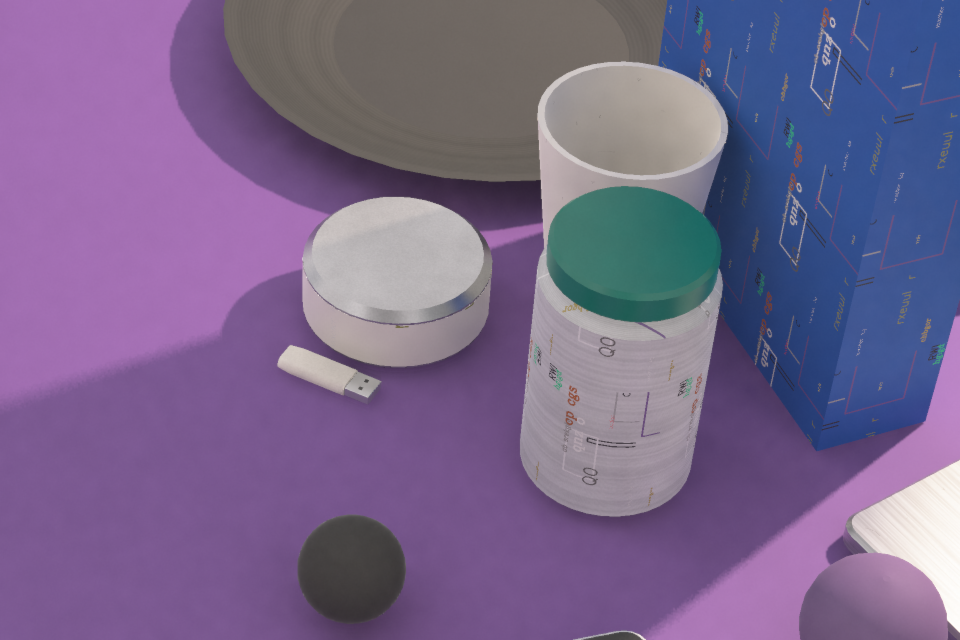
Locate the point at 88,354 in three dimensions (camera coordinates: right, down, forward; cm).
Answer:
(-17.4, 1.5, 96.7)

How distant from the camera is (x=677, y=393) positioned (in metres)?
0.867

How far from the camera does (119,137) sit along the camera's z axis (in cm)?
108.0

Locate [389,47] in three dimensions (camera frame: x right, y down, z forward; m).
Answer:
(-0.047, -0.142, 1.140)

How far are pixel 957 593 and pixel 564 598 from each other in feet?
0.519

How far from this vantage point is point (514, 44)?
1.149m

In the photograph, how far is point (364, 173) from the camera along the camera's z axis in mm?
1070

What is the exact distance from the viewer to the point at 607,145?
0.991 metres

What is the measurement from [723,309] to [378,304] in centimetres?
16.5

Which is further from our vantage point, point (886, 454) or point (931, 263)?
point (886, 454)

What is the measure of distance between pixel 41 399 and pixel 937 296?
385 mm

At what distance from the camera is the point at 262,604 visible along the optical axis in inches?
34.25

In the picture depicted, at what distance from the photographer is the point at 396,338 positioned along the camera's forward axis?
0.954 m

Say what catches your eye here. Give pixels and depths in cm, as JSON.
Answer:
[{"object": "USB stick", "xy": [329, 374], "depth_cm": 95.6}, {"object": "jar", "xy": [620, 350], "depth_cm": 84.2}]

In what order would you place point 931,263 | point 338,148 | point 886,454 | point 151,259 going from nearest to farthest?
point 931,263 < point 886,454 < point 151,259 < point 338,148

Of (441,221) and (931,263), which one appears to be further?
(441,221)

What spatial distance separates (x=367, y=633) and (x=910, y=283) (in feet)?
0.863

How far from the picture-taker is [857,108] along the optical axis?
0.848m
